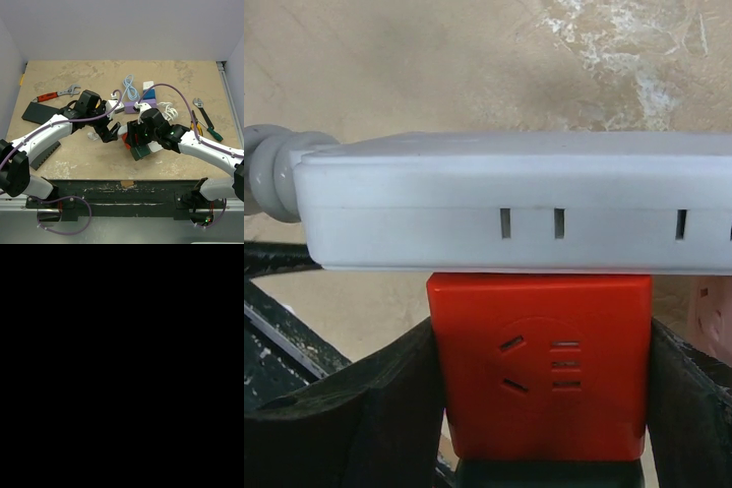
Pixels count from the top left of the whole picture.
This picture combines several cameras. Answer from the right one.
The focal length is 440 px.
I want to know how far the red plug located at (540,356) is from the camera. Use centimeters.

The depth is 11.8 centimeters.

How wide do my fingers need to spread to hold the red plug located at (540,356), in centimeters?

Close to 5.6 centimeters.

